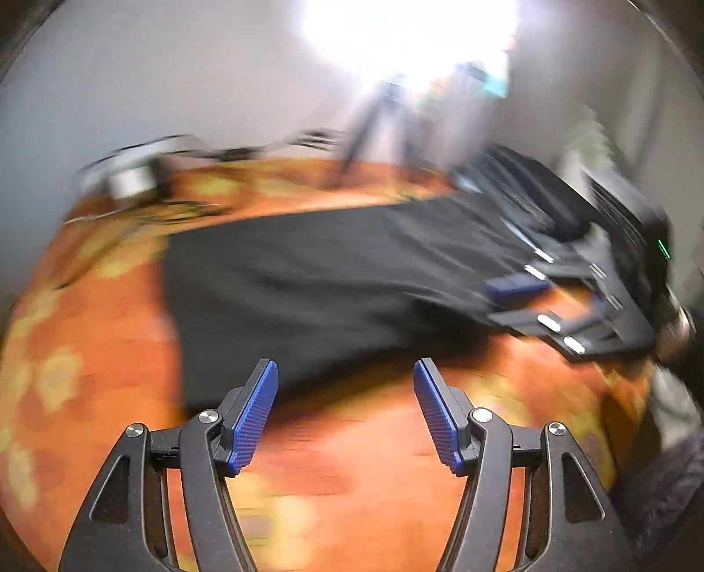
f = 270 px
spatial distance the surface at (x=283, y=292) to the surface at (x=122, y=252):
20.9 centimeters
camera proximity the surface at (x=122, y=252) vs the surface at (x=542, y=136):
The surface at (x=122, y=252)
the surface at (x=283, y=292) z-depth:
22.3 centimeters
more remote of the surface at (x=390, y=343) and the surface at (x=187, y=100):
The surface at (x=187, y=100)
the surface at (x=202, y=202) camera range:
30.7 centimeters
